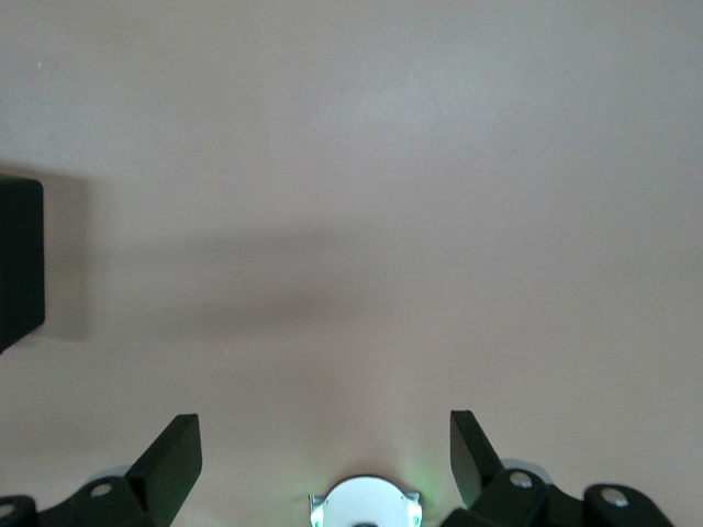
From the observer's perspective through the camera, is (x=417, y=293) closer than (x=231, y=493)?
Yes

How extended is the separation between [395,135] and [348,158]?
7.2 cm

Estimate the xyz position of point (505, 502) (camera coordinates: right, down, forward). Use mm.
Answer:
(35, 54, 97)

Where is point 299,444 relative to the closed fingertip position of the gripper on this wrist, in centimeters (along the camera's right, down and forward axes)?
(-8.1, 24.0, 54.5)

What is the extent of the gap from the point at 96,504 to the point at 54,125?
657 mm

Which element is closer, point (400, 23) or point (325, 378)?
point (400, 23)

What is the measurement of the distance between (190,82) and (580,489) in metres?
0.889

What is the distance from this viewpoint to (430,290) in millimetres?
637

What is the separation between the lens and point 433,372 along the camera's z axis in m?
0.671

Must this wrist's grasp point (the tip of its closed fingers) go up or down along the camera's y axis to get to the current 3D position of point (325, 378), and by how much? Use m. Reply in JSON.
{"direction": "down", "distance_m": 0.120}

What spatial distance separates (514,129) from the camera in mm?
578

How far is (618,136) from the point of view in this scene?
578 mm

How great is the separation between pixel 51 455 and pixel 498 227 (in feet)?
2.719

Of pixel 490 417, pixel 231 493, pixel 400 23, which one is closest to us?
pixel 400 23

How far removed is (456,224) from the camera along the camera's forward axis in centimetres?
61.3

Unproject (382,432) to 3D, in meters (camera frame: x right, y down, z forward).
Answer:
(0.047, 0.276, 0.700)

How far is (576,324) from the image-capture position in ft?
2.120

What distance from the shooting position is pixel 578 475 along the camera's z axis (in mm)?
715

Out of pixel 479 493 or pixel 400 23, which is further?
pixel 400 23

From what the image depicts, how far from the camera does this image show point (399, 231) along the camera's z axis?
61.6 centimetres

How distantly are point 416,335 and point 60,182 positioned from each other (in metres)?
0.569

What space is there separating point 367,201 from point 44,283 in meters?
0.504

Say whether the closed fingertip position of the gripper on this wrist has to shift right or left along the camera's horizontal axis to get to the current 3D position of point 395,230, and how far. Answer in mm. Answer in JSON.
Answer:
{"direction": "right", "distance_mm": 71}

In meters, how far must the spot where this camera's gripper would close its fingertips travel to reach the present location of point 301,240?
0.473

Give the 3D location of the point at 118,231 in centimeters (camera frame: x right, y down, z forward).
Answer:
(-34.9, -5.0, 62.4)

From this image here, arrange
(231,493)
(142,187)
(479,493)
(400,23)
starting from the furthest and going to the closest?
(231,493) > (142,187) > (400,23) > (479,493)

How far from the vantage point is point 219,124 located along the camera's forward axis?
58.4 centimetres
